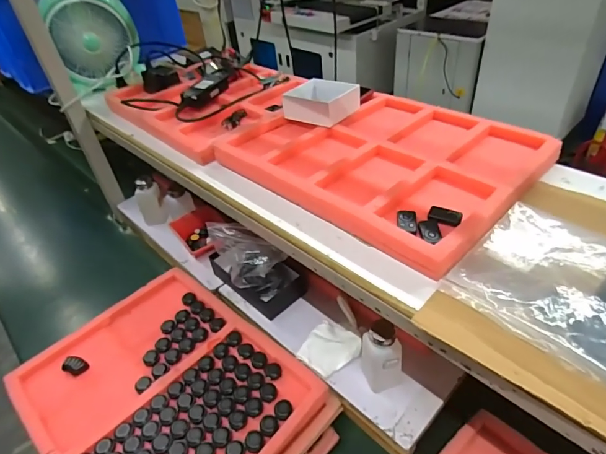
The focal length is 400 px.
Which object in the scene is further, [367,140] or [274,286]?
[274,286]

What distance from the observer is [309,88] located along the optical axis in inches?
31.07

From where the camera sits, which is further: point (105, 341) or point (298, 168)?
point (105, 341)

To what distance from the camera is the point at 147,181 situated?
3.256 feet

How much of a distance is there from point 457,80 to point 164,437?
246.0 centimetres

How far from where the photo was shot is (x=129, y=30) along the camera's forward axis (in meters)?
1.031

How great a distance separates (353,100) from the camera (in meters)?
0.738

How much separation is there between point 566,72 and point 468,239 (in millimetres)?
2083

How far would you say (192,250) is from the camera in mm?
953

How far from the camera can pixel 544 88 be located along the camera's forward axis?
2.128m

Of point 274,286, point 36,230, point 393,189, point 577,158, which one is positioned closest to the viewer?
point 393,189

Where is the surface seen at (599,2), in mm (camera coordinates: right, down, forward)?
(1340, -1014, 1782)

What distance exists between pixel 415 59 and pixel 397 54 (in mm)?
155

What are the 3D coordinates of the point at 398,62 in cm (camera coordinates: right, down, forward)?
(63.5, -108.8, 262.8)

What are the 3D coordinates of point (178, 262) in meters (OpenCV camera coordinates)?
(-0.304, 0.088, 0.972)

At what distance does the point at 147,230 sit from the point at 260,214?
576 mm

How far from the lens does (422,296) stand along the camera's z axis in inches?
17.90

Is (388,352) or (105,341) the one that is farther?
(105,341)

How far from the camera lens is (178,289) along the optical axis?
853 mm

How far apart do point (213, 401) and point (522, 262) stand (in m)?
0.514

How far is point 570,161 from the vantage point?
2.384 meters

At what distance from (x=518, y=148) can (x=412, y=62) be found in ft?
7.020

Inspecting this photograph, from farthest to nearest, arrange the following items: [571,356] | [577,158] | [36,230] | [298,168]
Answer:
[577,158]
[36,230]
[298,168]
[571,356]
